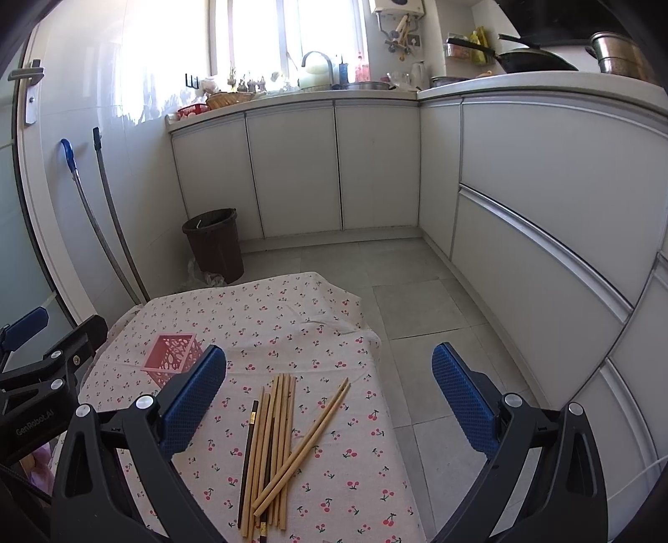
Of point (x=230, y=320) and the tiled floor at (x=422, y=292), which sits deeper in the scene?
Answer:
the tiled floor at (x=422, y=292)
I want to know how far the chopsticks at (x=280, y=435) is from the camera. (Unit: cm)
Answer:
around 29.3 cm
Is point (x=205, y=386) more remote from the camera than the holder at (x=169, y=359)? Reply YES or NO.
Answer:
NO
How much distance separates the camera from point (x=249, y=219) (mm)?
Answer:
around 1226 mm
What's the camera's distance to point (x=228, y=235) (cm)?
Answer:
around 102.5 cm
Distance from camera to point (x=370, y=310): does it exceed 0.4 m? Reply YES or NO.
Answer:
YES
